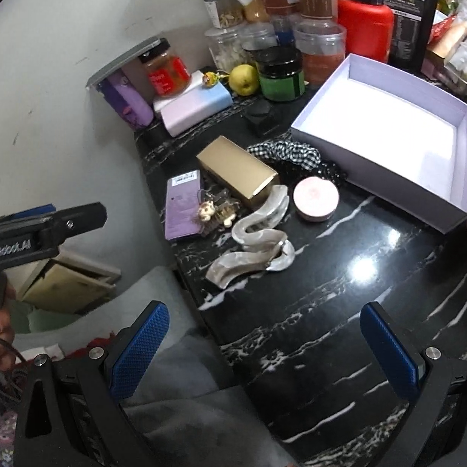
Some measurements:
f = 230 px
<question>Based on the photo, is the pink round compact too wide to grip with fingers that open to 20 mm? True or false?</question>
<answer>true</answer>
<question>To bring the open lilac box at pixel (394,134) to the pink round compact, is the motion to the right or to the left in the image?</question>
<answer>left</answer>
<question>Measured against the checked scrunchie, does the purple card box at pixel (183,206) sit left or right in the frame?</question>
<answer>left</answer>
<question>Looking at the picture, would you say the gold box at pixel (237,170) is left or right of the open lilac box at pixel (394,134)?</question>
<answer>left</answer>
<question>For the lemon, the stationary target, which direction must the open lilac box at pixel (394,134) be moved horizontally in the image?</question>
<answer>left</answer>
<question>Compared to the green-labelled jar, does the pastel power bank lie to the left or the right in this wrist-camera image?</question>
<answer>left</answer>
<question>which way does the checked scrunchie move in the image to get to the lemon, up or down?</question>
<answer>up</answer>
